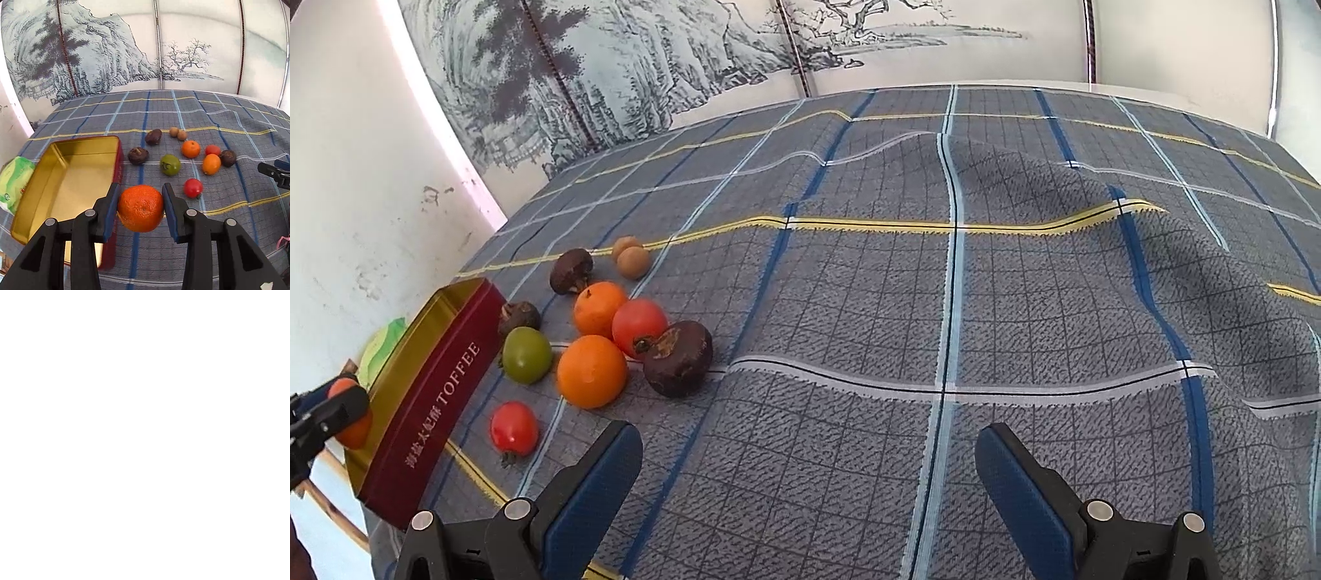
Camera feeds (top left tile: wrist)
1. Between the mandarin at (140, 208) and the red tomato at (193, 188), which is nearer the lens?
The mandarin is closest.
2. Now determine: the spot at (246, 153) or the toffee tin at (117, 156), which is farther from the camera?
The spot at (246, 153), I'd say.
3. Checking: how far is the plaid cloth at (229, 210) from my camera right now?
About 17.7 centimetres.
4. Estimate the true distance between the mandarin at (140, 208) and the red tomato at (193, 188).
Somewhere around 13.1 centimetres.
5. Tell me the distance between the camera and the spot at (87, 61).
Close to 59.3 centimetres.
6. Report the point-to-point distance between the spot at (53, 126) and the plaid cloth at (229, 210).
Just about 58.5 centimetres.
